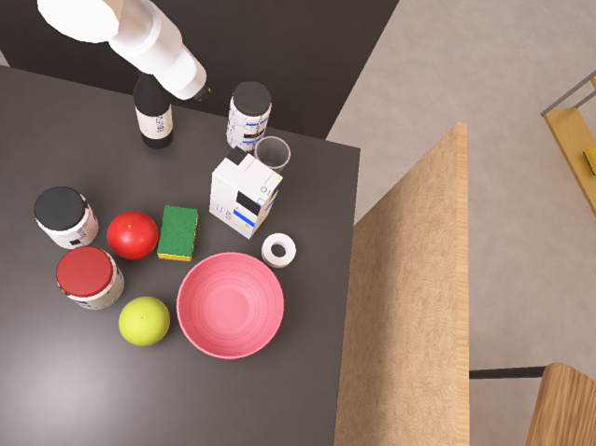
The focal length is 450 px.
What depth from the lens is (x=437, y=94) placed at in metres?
1.938

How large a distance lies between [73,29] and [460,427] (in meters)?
0.709

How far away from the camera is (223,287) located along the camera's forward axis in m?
0.817

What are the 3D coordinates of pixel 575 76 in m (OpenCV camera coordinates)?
(1.324, -0.696, 2.158)

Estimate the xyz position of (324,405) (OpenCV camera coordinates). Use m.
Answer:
(0.046, 0.319, 0.791)

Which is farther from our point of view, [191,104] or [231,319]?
[191,104]

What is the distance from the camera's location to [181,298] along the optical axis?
0.752 meters

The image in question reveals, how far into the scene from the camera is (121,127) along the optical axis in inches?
34.83

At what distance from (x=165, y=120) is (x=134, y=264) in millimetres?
262

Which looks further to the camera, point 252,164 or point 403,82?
point 403,82

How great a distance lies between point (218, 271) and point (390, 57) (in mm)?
1498

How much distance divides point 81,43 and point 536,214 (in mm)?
1727

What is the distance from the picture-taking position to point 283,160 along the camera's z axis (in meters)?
0.878

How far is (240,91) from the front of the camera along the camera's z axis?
2.616 feet

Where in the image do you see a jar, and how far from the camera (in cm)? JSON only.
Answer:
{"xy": [248, 115], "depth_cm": 79.7}

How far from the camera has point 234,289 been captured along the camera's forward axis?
821mm

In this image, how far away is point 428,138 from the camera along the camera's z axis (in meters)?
1.849

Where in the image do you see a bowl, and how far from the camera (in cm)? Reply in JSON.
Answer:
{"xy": [230, 305], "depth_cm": 81.0}

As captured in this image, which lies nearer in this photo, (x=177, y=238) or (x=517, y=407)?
(x=177, y=238)
